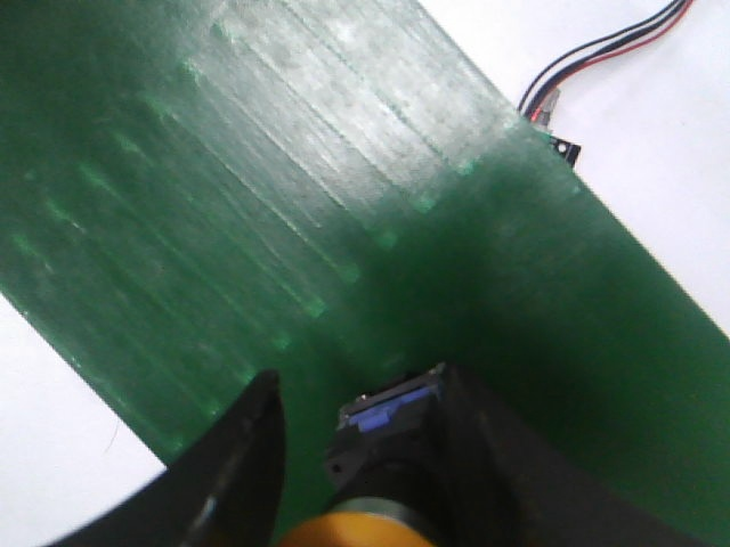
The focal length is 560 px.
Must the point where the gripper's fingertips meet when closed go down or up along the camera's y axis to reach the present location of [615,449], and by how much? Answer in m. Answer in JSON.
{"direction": "down", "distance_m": 0.022}

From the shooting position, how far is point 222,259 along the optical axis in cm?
16.3

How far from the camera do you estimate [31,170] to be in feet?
0.544

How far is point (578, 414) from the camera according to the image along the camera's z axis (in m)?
0.160

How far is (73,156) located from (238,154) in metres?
0.049

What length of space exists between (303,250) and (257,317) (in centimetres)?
2.4

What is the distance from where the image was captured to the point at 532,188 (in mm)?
154

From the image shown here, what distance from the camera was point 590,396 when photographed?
0.159 meters

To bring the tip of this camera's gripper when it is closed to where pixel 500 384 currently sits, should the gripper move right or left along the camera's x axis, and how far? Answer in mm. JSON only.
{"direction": "right", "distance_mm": 36}

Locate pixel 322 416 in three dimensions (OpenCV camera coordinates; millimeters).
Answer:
(-12, 46, 165)

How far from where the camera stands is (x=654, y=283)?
0.154 m

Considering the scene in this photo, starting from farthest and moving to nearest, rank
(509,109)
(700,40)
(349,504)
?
(700,40), (509,109), (349,504)

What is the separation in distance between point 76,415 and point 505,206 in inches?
8.16

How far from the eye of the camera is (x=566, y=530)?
6.2 cm

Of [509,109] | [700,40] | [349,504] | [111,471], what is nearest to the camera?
[349,504]

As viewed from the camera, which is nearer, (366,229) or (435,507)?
(435,507)

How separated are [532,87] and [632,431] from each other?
13.0cm

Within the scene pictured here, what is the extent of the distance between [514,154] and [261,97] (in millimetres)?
72

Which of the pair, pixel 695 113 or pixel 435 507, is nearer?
pixel 435 507

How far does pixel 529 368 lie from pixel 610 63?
0.131 meters

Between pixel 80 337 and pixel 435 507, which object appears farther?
pixel 80 337

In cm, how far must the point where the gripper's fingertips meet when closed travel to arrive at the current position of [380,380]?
4.7

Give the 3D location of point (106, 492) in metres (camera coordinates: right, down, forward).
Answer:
(-0.113, 0.103, 0.252)

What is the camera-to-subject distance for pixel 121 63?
0.161 m

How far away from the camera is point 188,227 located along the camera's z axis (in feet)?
0.534

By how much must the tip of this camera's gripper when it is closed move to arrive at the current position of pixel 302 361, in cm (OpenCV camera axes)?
(-2.0, -0.2, 4.8)

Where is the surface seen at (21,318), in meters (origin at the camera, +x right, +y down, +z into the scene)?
(-0.149, 0.025, 0.248)
